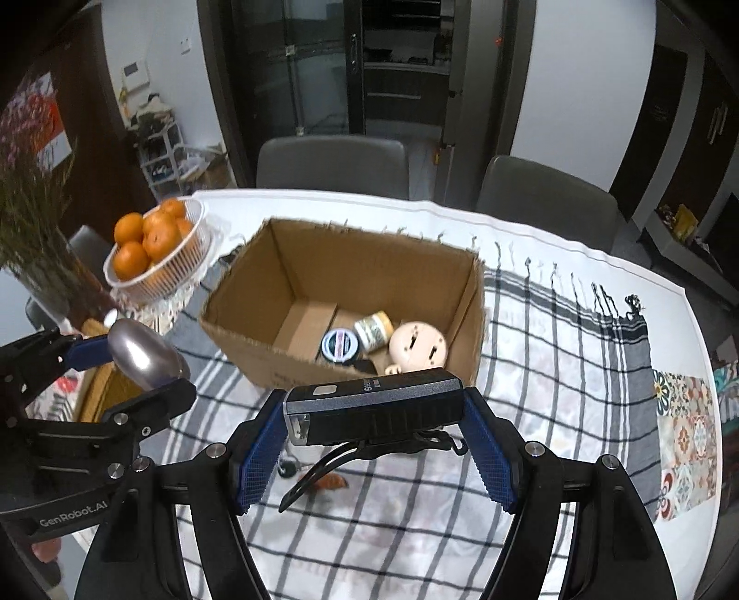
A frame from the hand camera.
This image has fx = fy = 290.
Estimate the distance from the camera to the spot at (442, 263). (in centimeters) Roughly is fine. around 28 cm
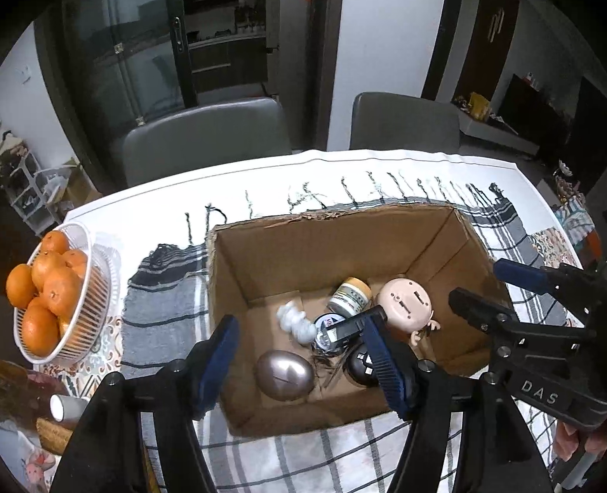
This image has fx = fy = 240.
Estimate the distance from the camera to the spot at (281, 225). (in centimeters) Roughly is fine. around 18 cm
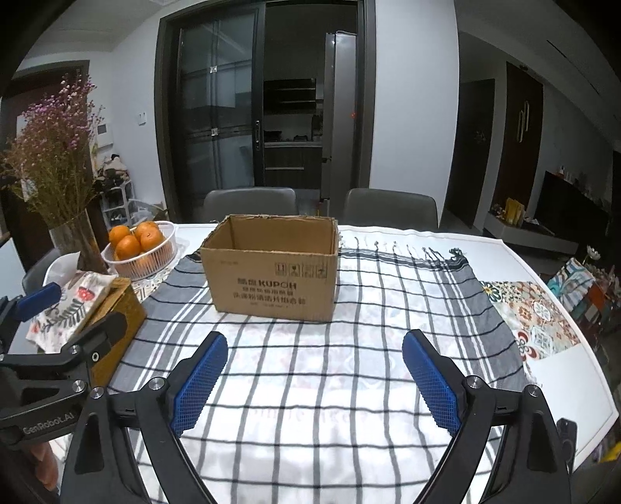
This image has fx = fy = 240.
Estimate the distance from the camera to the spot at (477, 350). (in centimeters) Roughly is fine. around 36 cm
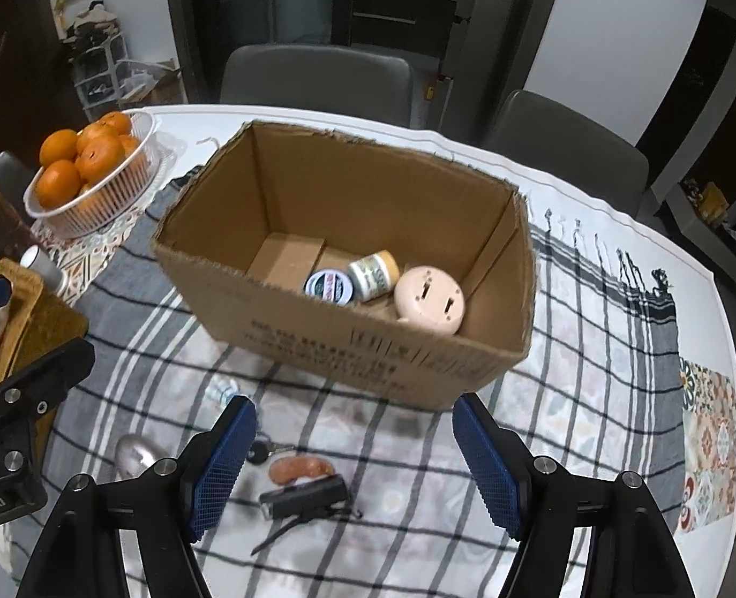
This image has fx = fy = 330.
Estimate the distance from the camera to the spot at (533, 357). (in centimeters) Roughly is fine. around 32 cm
